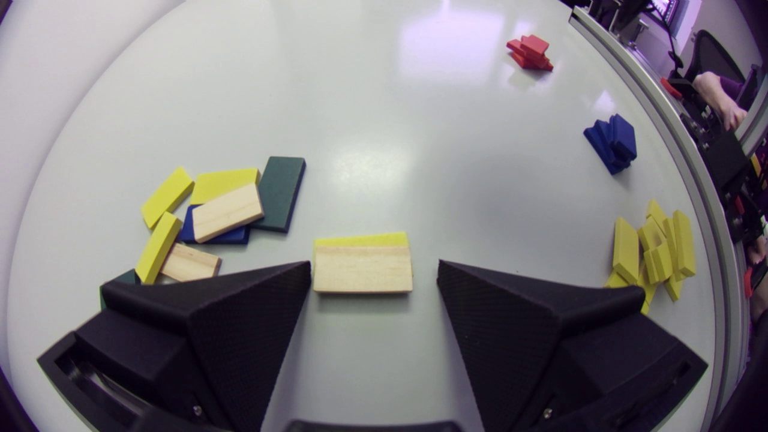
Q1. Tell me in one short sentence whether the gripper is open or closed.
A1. The gripper is open.

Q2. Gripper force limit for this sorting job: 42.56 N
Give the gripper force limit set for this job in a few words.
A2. 42.56 N

Q3. So how far is the yellow brick located at column 360, row 239 from the bare-wood brick located at column 362, row 272?
A3. 0.016 meters.

Q4. The bare-wood brick located at column 362, row 272 — real length?
A4. 0.041 meters.

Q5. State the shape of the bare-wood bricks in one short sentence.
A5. They are flat rectangular blocks.

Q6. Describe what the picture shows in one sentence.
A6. A wide-angle view shows a black two-fingered gripper over a pale, shiny table, with yellow, blue, red, dark green and bare-wood bricks lying in separate groups.

Q7. What's the distance from my viewpoint to the yellow brick located at column 360, row 239?
A7. 0.123 meters.

